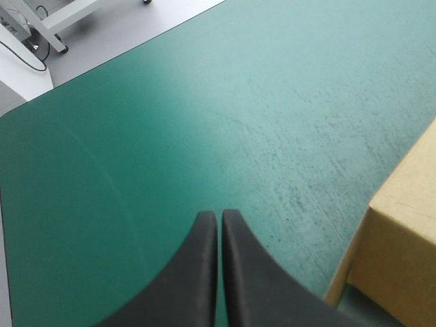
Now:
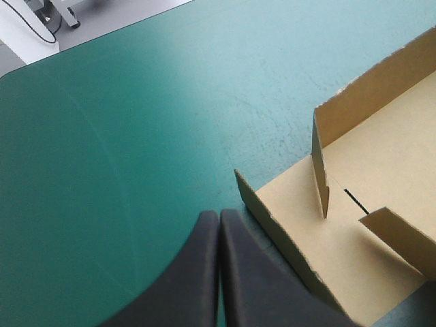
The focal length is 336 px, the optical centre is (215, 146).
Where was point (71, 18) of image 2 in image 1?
[58, 44]
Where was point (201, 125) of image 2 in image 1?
[197, 145]
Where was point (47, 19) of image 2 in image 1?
[35, 47]
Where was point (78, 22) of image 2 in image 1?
[66, 47]
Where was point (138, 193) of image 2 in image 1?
[143, 218]
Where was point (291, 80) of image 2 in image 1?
[277, 94]
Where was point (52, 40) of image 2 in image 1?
[42, 68]
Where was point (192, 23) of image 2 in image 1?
[178, 48]
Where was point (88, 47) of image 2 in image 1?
[81, 80]
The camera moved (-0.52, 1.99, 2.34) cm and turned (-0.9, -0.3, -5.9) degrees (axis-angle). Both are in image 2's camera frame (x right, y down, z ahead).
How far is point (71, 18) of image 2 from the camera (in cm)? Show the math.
Match in image 1: (58, 44)
Lens distortion: small
Without the rotation = (58, 44) rotated by (0.9, 0.3, 5.9) degrees = (71, 23)
Parallax in y = 23 - 18 = 5 px, too small to triangulate
Estimated depth: about 189.2 cm
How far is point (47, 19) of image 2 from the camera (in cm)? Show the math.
Match in image 1: (35, 47)
Lens distortion: small
Without the rotation = (35, 47) rotated by (0.9, 0.3, 5.9) degrees = (48, 24)
Parallax in y = 24 - 19 = 5 px, too small to triangulate
Estimated depth: about 199.0 cm
